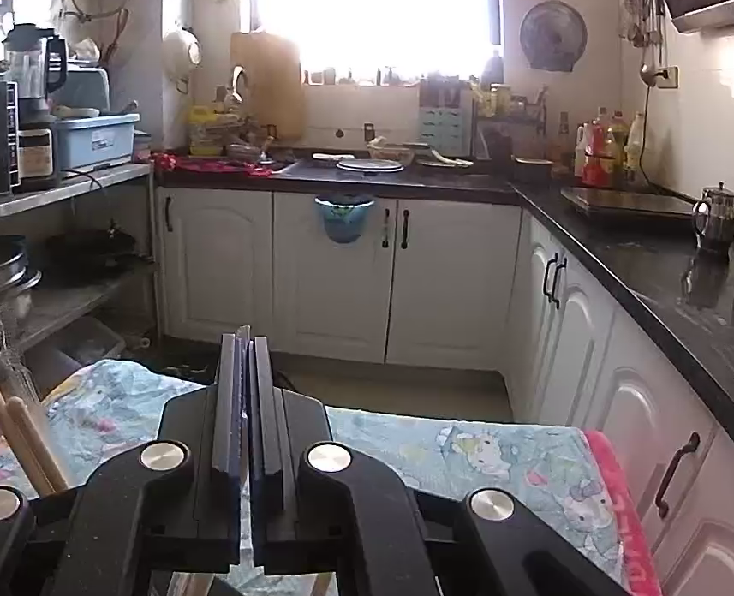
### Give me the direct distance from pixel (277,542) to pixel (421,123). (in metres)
2.13 m

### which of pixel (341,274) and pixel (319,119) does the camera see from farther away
Pixel (319,119)

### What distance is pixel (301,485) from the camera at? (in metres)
0.08 m

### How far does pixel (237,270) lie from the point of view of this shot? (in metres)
1.77 m

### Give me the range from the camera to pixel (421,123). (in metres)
2.05 m

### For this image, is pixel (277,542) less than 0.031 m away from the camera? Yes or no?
No

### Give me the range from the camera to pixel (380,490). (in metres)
0.08 m

